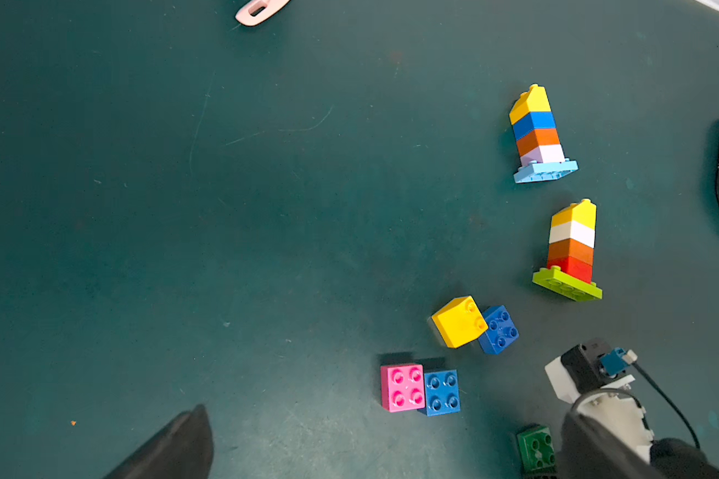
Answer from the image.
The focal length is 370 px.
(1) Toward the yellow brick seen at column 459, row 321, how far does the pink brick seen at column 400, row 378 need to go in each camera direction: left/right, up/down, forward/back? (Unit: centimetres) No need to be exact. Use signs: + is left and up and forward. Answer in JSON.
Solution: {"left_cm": -5, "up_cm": 4, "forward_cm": 2}
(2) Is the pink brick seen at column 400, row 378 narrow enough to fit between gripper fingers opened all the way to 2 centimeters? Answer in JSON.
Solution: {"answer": false}
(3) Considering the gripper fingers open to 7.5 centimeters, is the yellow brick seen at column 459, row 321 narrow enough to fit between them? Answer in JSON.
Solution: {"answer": true}
